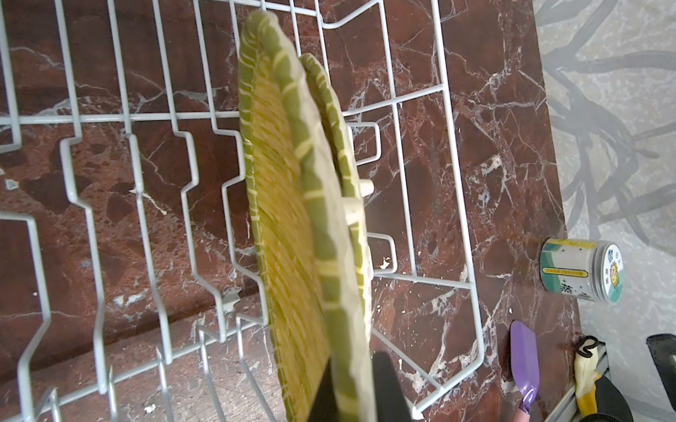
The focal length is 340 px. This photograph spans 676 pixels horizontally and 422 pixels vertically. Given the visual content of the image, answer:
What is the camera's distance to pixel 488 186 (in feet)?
1.516

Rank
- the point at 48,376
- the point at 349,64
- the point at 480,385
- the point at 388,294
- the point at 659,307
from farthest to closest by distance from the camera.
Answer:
the point at 659,307 → the point at 480,385 → the point at 388,294 → the point at 349,64 → the point at 48,376

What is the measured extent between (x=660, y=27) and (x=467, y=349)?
53.2cm

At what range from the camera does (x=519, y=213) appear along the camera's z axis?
502 millimetres

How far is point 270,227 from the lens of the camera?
0.593 feet

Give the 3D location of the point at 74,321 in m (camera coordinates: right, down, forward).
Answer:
(-0.163, 0.063, 0.234)

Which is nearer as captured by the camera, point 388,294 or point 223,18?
point 223,18

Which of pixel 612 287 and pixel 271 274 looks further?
pixel 612 287

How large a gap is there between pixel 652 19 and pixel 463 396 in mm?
586

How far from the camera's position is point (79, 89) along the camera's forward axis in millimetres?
229

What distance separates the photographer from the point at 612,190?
573mm

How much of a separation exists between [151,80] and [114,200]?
0.083 metres

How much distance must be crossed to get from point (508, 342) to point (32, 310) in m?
0.507

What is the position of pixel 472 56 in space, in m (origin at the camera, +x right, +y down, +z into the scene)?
(0.187, -0.201, 0.446)

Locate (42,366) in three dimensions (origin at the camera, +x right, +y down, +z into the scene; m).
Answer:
(-0.175, 0.085, 0.227)

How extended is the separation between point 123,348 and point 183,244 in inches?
2.77

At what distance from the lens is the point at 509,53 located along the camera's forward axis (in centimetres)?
49.4

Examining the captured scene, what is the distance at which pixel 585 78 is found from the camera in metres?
0.561

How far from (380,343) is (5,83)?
0.340m

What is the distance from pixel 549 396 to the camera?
541mm

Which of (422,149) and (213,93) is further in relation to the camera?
(422,149)

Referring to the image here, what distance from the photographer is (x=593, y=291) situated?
47.3cm

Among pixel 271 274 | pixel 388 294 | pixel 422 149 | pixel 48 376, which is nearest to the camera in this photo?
pixel 271 274
